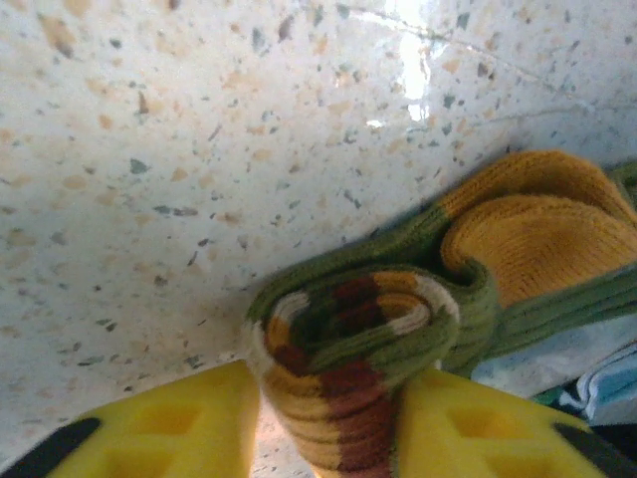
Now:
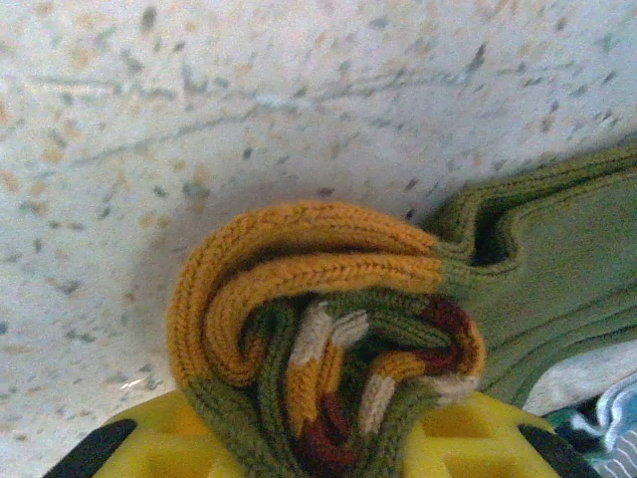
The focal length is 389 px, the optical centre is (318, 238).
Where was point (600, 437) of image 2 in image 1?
[583, 409]
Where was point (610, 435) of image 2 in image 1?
[590, 407]
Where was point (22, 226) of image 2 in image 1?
[441, 155]
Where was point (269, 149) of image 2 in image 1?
[562, 133]
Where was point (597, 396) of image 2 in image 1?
[577, 378]
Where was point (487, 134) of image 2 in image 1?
out of view
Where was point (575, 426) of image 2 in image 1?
[563, 402]
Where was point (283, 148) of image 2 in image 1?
[567, 134]
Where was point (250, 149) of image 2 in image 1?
[556, 131]
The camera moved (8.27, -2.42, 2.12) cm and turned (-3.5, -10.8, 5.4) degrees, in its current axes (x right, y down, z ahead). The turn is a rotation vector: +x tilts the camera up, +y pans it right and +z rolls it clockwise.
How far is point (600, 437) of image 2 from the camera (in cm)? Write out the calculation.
In image 1: (583, 409)
Lens distortion: small
Without the rotation = (583, 409) rotated by (3.5, 10.8, -5.4) degrees = (716, 375)
Parallax in x = 716 - 600 = 116 px
Pixels from centre = 716 - 318 = 398 px
Depth = (focal length * move right - pixels from centre * move ahead) / parallax = (389 * 8.27 - 398 * 2.12) / 116 = (3217.03 - 843.76) / 116 = 2373.27 / 116 = 20.5 cm
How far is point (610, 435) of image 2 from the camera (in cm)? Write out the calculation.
In image 1: (590, 407)
Lens distortion: small
Without the rotation = (590, 407) rotated by (3.5, 10.8, -5.4) degrees = (725, 373)
Parallax in x = 725 - 610 = 115 px
Pixels from centre = 725 - 318 = 407 px
Depth = (focal length * move right - pixels from centre * move ahead) / parallax = (389 * 8.27 - 407 * 2.12) / 115 = (3217.03 - 862.84) / 115 = 2354.19 / 115 = 20.5 cm
